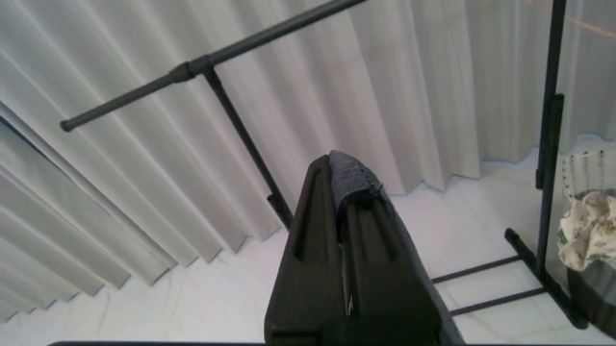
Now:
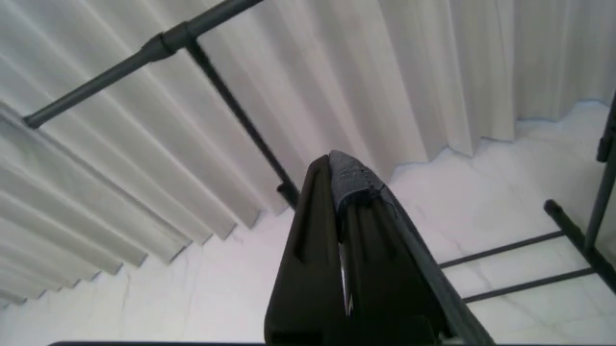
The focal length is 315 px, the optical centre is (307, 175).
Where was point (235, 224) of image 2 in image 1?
[221, 248]
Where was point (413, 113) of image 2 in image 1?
[390, 148]
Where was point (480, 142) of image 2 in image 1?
[451, 179]
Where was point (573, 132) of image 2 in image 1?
[528, 171]
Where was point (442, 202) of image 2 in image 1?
[416, 230]
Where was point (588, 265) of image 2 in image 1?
[540, 285]
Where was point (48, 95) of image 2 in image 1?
[61, 111]
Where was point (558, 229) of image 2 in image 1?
[516, 254]
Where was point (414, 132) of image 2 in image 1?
[391, 165]
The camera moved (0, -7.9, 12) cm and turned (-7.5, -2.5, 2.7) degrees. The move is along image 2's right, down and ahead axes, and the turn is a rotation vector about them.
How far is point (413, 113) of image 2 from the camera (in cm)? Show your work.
In image 1: (390, 148)
Lens distortion: small
Corrected for the turn = (390, 148) rotated by (7.5, 2.5, -2.7) degrees = (404, 101)
Disparity in y = 101 - 113 = -12 px
Pixels from centre = 101 - 175 = -74 px
Depth = (focal length * move down - pixels from centre * move ahead) / disparity = (315 * (-7.9) - (-74) * 12) / (-12) = (-2488.5 - (-888)) / (-12) = -1600.5 / (-12) = 133.4 cm
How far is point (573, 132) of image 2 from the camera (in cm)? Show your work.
In image 1: (528, 171)
Lens distortion: small
Corrected for the turn = (528, 171) rotated by (7.5, 2.5, -2.7) degrees = (551, 117)
Disparity in x = 551 - 573 = -22 px
Pixels from centre = 551 - 307 = 244 px
Depth = (focal length * move right - pixels from centre * move ahead) / disparity = (315 * 0 - 244 * 12) / (-22) = (0 - 2928) / (-22) = -2928 / (-22) = 133.1 cm
